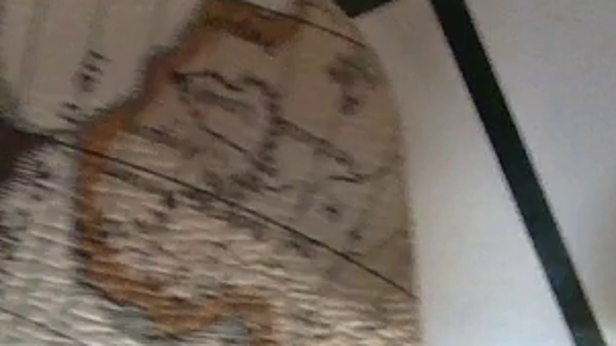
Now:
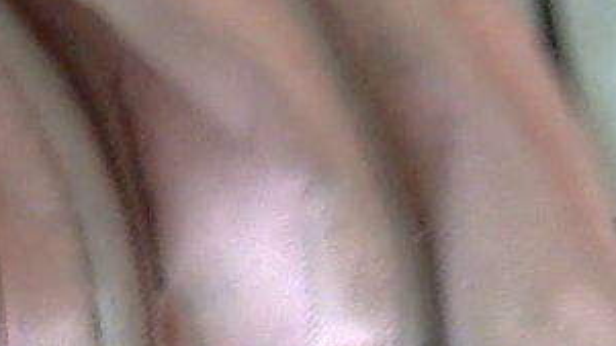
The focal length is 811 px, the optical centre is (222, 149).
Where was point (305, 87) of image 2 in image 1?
out of view
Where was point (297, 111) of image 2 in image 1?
out of view
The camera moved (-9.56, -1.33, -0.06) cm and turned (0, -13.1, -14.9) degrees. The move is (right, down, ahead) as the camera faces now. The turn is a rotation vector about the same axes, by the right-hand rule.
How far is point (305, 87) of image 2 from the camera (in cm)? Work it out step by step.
Match in image 1: out of view, so can't triangulate
Depth ≈ 12.9 cm
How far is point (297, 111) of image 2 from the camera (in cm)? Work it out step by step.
Match in image 1: out of view, so can't triangulate
Depth ≈ 12.9 cm
